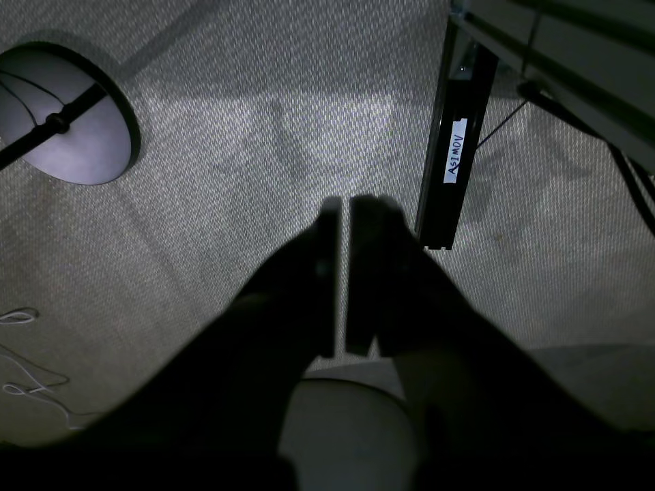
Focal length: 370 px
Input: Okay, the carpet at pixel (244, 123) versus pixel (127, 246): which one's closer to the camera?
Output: The carpet at pixel (244, 123)
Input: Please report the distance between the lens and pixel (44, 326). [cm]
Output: Around 92.1 centimetres
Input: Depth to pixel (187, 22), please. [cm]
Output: Around 50.3 centimetres
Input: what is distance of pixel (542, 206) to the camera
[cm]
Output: Around 58.4 centimetres
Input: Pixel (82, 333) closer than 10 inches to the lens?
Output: Nope
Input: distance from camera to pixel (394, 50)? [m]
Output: Around 0.491 metres
